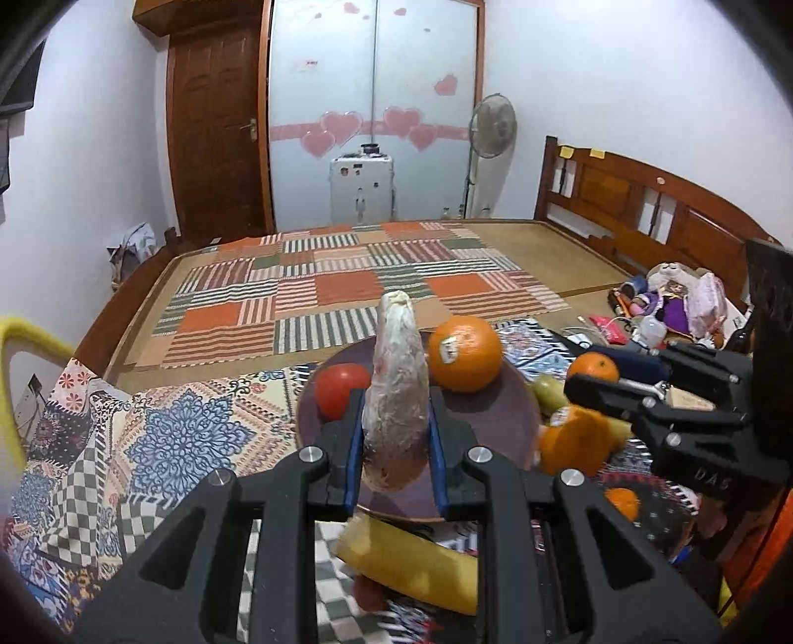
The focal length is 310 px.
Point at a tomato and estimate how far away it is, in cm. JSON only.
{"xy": [337, 379], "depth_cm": 21.6}
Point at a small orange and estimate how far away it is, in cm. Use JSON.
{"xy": [595, 365], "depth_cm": 14.1}
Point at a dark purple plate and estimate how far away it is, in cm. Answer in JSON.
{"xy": [502, 414], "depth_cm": 23.9}
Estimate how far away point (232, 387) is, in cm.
27.2
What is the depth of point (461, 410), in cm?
24.8
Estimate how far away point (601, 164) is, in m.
1.060
